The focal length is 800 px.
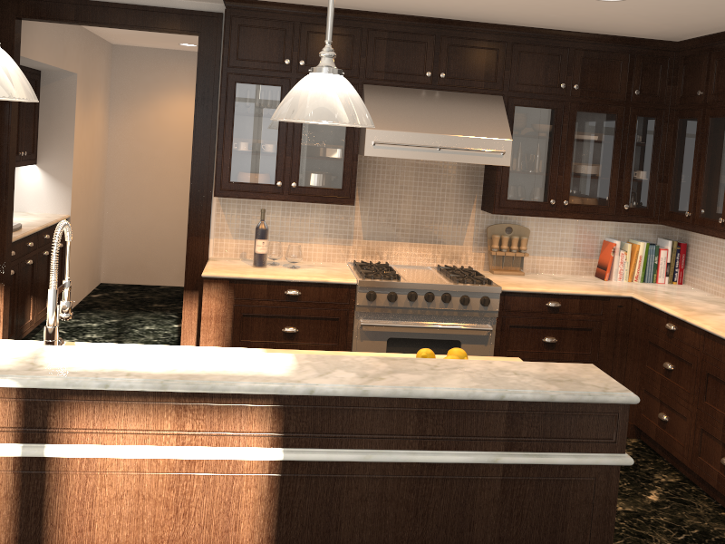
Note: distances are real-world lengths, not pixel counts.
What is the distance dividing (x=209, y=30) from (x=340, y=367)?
3477mm

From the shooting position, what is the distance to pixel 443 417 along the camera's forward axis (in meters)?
2.32

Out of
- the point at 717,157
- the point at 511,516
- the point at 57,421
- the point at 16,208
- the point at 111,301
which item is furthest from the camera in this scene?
the point at 111,301

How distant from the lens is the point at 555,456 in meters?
2.35

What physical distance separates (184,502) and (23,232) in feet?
14.0

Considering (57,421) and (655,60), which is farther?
(655,60)

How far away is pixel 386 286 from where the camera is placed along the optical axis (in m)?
4.93

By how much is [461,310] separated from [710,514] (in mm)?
1750

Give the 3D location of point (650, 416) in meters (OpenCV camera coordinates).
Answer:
(1.77, 0.88, 4.98)

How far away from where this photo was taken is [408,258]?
5.61 meters

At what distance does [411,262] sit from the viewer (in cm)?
562

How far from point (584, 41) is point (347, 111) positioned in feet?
11.4

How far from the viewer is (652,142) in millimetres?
5381

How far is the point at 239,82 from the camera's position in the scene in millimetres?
4981

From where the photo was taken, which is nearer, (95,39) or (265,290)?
(265,290)

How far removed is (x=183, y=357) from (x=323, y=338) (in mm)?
2645

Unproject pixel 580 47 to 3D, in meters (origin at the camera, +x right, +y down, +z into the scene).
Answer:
(1.46, -1.49, 5.20)

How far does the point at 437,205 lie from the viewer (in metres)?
5.57

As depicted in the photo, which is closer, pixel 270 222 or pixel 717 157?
pixel 717 157

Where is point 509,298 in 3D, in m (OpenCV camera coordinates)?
(0.94, 0.17, 5.11)

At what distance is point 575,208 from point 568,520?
3295 millimetres

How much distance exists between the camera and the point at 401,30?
5.04 meters

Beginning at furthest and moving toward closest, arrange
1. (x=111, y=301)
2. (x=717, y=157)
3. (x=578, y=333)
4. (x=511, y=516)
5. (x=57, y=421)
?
1. (x=111, y=301)
2. (x=578, y=333)
3. (x=717, y=157)
4. (x=511, y=516)
5. (x=57, y=421)
